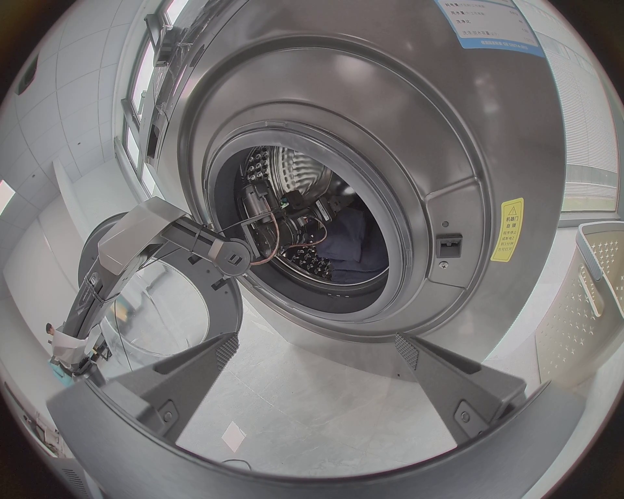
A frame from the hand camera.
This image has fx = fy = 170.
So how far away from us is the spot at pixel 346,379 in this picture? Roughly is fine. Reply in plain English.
The camera's distance to the spot at pixel 346,379 comes out to 44 cm.

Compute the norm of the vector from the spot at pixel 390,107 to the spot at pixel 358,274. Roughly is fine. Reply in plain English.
The segment joining the spot at pixel 390,107 and the spot at pixel 358,274 has a length of 29 cm.

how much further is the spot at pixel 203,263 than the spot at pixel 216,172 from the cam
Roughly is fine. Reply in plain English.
The difference in camera distance, the spot at pixel 203,263 minus the spot at pixel 216,172, is 12 cm.

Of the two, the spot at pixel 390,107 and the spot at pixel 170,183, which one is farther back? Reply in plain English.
Of the spot at pixel 390,107 and the spot at pixel 170,183, the one sitting further away is the spot at pixel 170,183.

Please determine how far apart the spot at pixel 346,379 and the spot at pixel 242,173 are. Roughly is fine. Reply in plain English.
From the spot at pixel 346,379 to the spot at pixel 242,173 it is 60 cm.

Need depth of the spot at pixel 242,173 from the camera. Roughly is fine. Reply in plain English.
From the viewpoint of this photo, the spot at pixel 242,173 is 25 cm away.

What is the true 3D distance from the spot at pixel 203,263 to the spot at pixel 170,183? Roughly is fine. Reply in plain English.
The distance separating the spot at pixel 203,263 and the spot at pixel 170,183 is roughly 19 cm.

